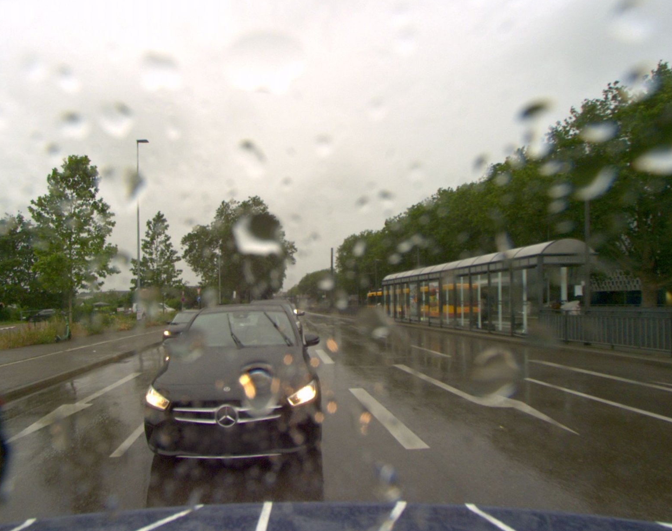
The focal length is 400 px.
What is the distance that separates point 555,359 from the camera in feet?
36.2

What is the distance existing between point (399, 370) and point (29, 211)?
17.6 m

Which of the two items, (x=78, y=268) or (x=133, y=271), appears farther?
(x=133, y=271)

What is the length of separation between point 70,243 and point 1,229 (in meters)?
48.4

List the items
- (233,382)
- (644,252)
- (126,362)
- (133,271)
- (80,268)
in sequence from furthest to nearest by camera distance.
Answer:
(644,252), (133,271), (80,268), (126,362), (233,382)

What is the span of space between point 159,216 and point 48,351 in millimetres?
18207

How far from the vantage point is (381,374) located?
8845 mm

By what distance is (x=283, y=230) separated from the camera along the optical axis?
63.6 meters

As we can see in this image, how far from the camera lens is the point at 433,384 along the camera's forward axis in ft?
25.7

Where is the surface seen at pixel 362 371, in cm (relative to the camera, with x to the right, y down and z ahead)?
(52, 249, 926)

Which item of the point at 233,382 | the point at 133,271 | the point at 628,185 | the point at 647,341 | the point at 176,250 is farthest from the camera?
the point at 628,185

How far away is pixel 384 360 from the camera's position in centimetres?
1108

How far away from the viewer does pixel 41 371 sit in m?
8.45

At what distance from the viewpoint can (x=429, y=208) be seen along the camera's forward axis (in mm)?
61669

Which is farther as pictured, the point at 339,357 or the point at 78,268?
the point at 78,268

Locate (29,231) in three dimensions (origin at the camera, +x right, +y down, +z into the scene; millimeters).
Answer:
(-43958, -5126, 50433)

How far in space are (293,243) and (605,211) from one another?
130 ft

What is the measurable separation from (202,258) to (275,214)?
1320 cm

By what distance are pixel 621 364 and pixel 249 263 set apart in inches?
1938

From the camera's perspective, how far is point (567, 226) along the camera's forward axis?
148 ft

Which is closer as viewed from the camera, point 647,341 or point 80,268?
point 647,341

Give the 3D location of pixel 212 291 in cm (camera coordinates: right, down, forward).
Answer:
(-1634, 328, 4931)

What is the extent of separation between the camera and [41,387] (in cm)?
682
